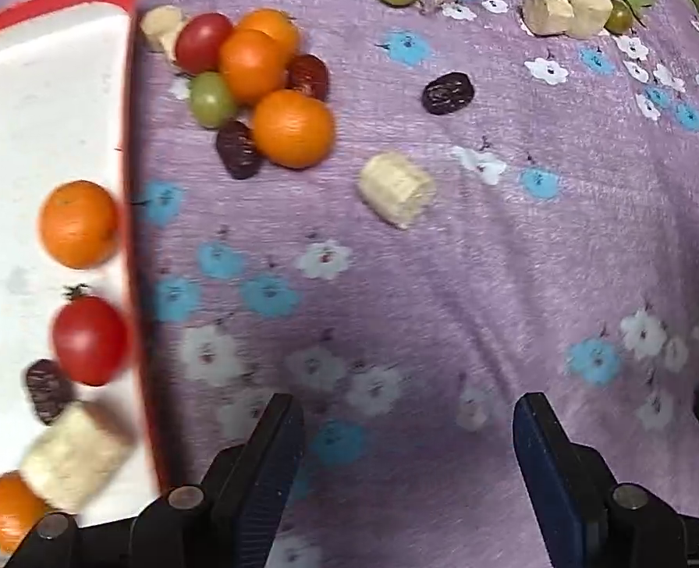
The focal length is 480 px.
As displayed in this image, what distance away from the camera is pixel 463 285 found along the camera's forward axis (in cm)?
19.6

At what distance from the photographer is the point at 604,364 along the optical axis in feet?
0.609

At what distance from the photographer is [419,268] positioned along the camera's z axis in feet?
0.652

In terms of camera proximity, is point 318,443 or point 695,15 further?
point 695,15

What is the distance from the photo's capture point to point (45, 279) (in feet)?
0.607

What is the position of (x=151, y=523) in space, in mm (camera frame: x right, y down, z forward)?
(-35, 41, 71)

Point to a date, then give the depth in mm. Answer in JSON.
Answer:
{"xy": [446, 94], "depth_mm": 219}

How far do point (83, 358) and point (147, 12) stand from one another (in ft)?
0.739

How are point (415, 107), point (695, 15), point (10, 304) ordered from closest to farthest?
point (10, 304), point (415, 107), point (695, 15)

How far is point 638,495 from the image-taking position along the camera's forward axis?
0.067 metres

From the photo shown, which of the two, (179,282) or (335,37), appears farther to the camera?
(335,37)

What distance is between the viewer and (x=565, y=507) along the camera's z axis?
0.231 feet

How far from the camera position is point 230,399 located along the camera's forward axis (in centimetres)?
17.8

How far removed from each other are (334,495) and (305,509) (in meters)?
0.012

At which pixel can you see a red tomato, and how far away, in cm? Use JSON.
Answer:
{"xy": [90, 339], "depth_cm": 15.5}

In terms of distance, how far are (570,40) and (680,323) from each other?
0.629ft

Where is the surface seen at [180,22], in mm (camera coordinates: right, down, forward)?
(-98, -144, 229)

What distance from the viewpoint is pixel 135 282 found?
19.2 centimetres

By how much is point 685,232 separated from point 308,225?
0.197 m
